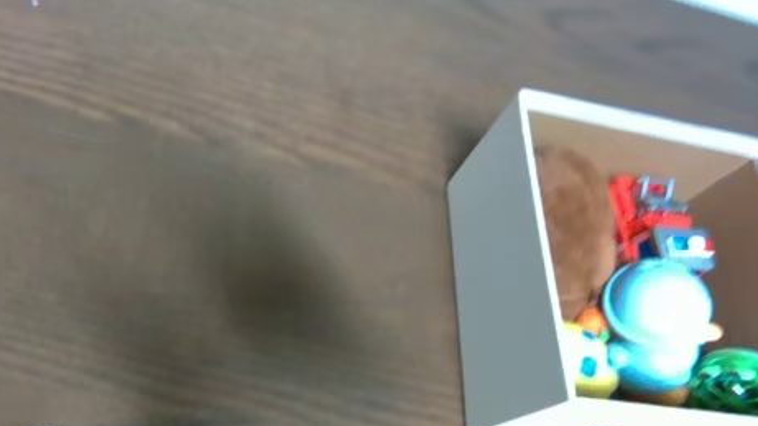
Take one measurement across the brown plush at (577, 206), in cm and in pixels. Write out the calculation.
Actual span ≈ 9.4 cm
Endpoints: (568, 149), (593, 303)
Apparent span = √((593 − 568)² + (303 − 149)²) = 156 px
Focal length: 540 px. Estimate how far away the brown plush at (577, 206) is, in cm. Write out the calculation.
Depth = focal length × actual span ÷ apparent span = 540 × 9.4 ÷ 156 = 32.5 cm
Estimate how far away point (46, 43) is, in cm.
38.1
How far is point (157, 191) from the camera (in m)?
0.35
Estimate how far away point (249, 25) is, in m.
0.43
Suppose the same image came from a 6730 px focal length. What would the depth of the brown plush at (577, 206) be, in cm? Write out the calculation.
Depth = focal length × actual span ÷ apparent span = 6730 × 9.4 ÷ 156 = 405.5 cm
